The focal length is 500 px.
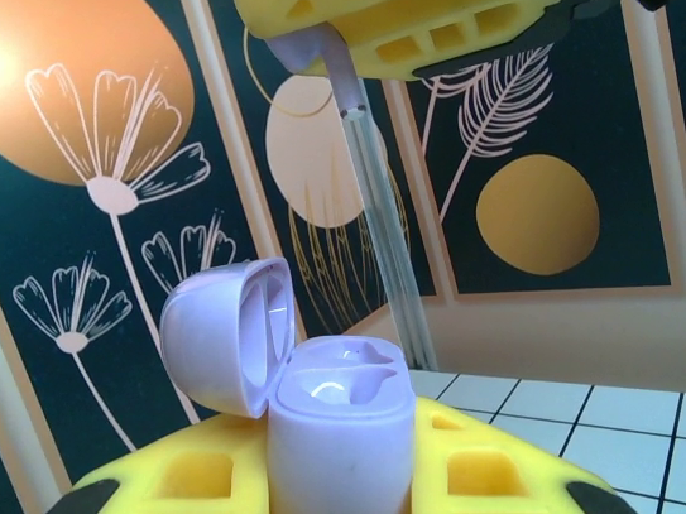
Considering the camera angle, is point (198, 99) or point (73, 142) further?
point (198, 99)

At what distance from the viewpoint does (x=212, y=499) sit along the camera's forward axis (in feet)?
0.213

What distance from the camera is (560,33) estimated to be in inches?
4.85

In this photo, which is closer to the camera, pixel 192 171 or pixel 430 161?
pixel 192 171

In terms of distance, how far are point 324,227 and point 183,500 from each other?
734 millimetres

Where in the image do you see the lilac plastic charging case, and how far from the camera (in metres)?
(340,443), 0.062 metres

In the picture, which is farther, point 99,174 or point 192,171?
point 192,171

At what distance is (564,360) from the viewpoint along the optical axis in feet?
2.527

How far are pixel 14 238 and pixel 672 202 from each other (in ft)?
2.438

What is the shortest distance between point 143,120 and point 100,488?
58.1 centimetres

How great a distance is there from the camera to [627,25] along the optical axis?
23.24 inches

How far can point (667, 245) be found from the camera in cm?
64.1

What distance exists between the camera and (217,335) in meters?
0.069

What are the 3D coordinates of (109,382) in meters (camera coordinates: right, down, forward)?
(-0.247, 0.132, 0.525)

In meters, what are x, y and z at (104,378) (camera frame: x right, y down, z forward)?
(-0.251, 0.127, 0.521)

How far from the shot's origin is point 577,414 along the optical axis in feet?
2.052

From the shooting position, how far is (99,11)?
543 millimetres

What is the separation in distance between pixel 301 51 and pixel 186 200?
0.532 m
